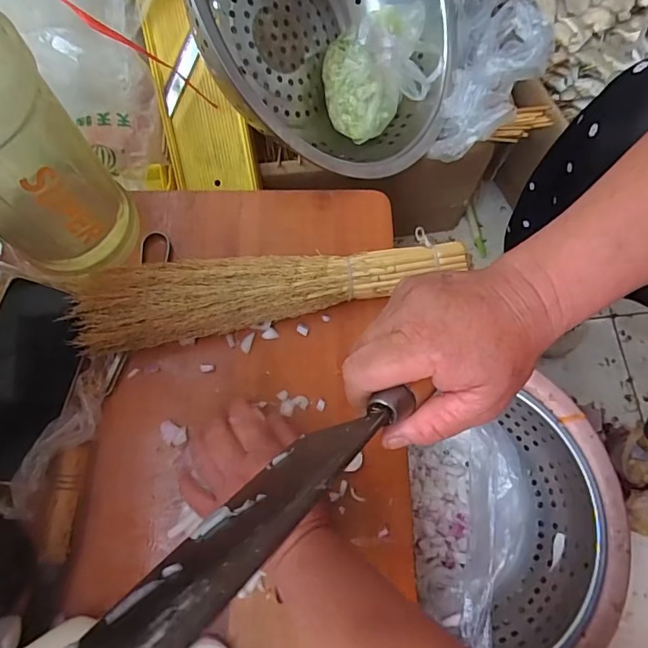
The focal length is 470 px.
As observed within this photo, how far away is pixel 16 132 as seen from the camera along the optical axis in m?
0.281

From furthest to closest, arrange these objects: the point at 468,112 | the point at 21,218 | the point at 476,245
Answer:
the point at 476,245, the point at 468,112, the point at 21,218

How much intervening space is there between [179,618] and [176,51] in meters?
0.557

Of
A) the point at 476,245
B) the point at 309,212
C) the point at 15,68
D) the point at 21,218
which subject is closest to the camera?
the point at 15,68

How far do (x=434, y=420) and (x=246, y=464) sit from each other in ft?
0.554

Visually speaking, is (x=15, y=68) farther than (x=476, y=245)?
No

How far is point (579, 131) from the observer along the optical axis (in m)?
0.368

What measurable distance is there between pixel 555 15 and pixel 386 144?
0.264 metres

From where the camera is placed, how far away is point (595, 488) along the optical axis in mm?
511

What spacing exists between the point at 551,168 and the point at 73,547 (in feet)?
1.696

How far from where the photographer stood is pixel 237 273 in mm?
413

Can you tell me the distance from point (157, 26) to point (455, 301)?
484 millimetres

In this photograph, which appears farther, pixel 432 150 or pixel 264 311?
pixel 432 150

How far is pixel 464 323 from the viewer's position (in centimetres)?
24.0

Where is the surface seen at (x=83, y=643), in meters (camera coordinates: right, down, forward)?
(-0.093, 0.124, 0.183)

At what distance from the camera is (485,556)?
20.08 inches

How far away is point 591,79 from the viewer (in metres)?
0.560

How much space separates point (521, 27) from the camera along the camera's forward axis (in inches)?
20.72

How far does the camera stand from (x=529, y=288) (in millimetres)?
259

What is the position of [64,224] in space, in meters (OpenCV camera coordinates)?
(-0.200, -0.077, 0.363)

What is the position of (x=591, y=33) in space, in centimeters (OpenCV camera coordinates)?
(32.0, -34.7, 56.4)

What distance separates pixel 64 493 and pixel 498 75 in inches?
24.04

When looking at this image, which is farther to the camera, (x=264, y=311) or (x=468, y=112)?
(x=468, y=112)
